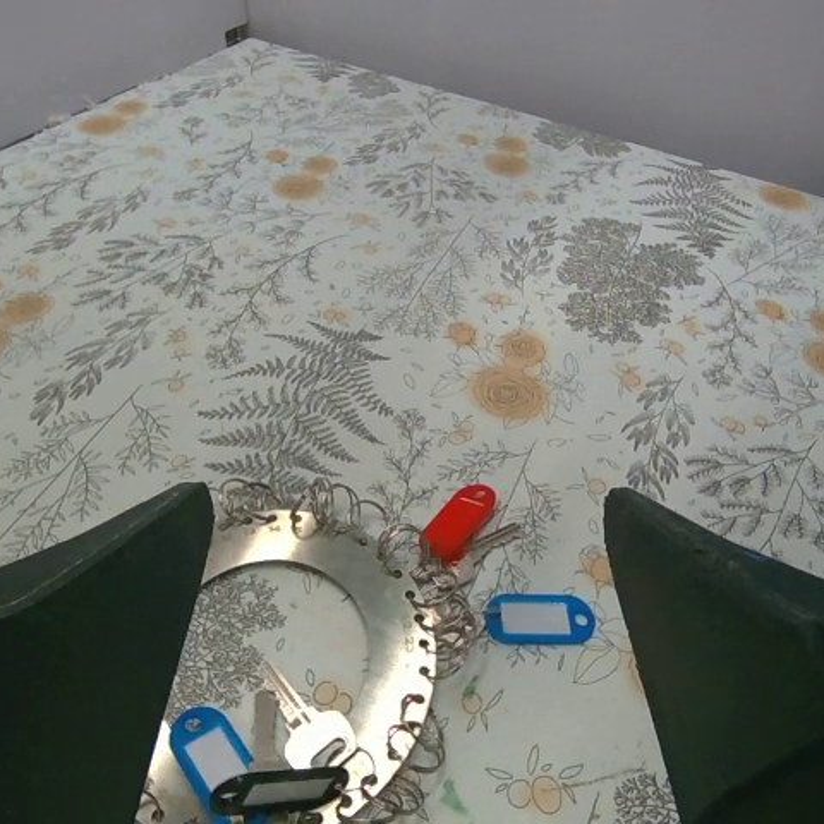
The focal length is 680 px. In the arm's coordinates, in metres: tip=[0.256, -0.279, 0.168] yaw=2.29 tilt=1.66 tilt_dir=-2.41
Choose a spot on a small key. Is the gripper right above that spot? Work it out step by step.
Small key: at (320, 737)
Where the gripper would land: (383, 742)
Gap right in the image ~ -0.024 m
Gap up in the image ~ 0.002 m
Image right, in the arm's axes = (cos(yaw), sin(yaw)) = (cos(2.29), sin(2.29)) = (-0.659, 0.752)
Image up, in the arm's axes = (-sin(yaw), cos(yaw)) = (-0.752, -0.659)
Move = gap right * image right + gap up * image up = -0.024 * (-0.659, 0.752) + 0.002 * (-0.752, -0.659) = (0.014, -0.019) m
Target = tip + move = (0.256, -0.279) + (0.014, -0.019) = (0.270, -0.298) m
Distance to move = sqrt(0.014**2 + (-0.019)**2) = 0.024 m
Lined up (within 0.02 m)? 0.024 >= 0.02, so no
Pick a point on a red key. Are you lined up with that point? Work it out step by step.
Red key: at (450, 533)
Where the gripper would land: (383, 742)
Gap right in the image ~ 0.027 m
Gap up in the image ~ 0.092 m
Image right, in the arm's axes = (cos(yaw), sin(yaw)) = (cos(2.29), sin(2.29)) = (-0.659, 0.752)
Image up, in the arm's axes = (-sin(yaw), cos(yaw)) = (-0.752, -0.659)
Move = gap right * image right + gap up * image up = 0.027 * (-0.659, 0.752) + 0.092 * (-0.752, -0.659) = (-0.087, -0.040) m
Target = tip + move = (0.256, -0.279) + (-0.087, -0.040) = (0.169, -0.319) m
Distance to move = sqrt((-0.087)**2 + (-0.040)**2) = 0.096 m
Lined up (within 0.02 m)? 0.096 >= 0.02, so no
